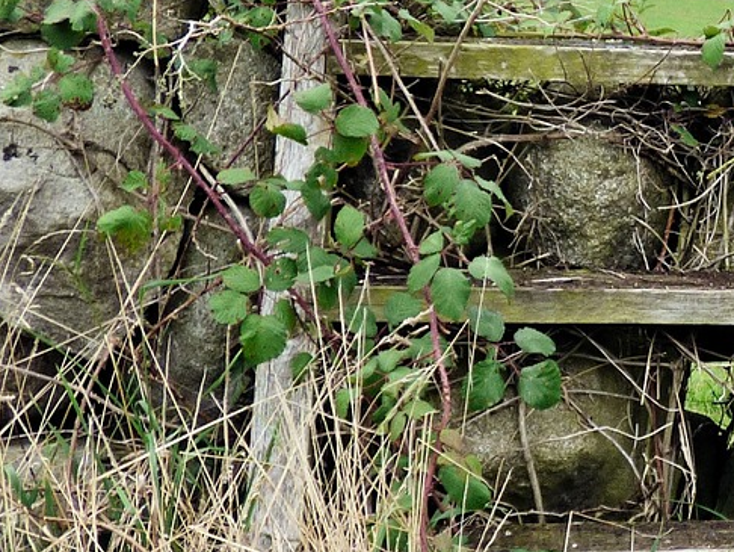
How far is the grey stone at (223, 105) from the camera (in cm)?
315.2
